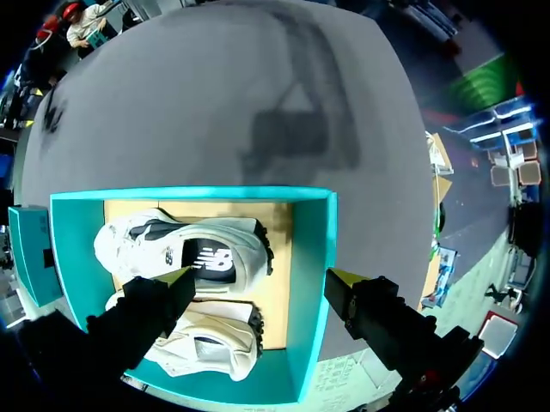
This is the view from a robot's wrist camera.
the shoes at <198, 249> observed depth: 216 millimetres
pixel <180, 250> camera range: 169 millimetres
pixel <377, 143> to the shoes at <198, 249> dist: 343 millimetres
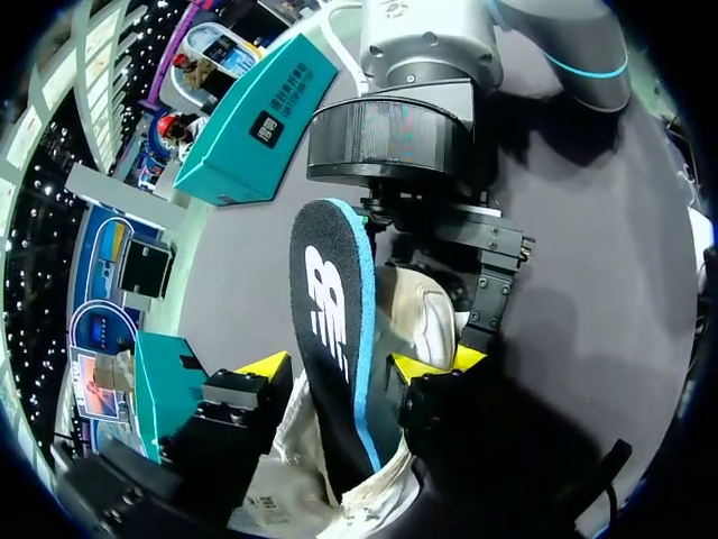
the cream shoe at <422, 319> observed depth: 115 millimetres
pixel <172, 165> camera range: 3789 millimetres
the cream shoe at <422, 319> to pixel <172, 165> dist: 5878 millimetres
